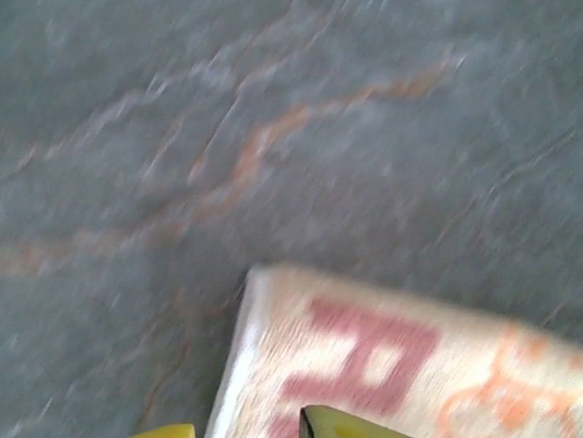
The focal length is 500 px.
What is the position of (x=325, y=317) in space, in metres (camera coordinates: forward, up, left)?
(0.151, -0.030, -0.010)

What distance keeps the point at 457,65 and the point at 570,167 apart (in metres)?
0.057

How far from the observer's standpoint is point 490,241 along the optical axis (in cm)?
18.1

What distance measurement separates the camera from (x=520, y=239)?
7.24 inches

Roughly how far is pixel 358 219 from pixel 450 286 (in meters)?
0.041

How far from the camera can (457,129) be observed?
17.8 centimetres

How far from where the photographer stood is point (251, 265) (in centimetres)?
15.7

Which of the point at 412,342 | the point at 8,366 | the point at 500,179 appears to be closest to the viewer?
the point at 8,366

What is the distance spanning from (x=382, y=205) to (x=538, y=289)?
0.067 metres

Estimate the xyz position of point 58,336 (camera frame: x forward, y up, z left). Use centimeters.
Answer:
(14.0, -3.5, 6.9)

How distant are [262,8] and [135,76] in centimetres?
4.6

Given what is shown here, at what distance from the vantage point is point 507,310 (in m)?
0.182

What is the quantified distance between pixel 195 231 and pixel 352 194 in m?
0.053

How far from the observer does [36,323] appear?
0.455 feet

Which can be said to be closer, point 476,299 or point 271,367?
point 271,367

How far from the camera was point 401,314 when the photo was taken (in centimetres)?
16.0

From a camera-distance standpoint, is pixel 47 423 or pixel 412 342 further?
pixel 412 342

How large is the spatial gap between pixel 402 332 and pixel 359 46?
0.307ft

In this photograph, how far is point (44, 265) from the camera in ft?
0.460

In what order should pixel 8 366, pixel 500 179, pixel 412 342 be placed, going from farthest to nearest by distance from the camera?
1. pixel 500 179
2. pixel 412 342
3. pixel 8 366

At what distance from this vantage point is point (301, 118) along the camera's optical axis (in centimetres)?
16.3

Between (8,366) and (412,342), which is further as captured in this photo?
(412,342)

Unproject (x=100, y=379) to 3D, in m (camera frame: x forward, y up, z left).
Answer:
(0.143, -0.049, 0.058)
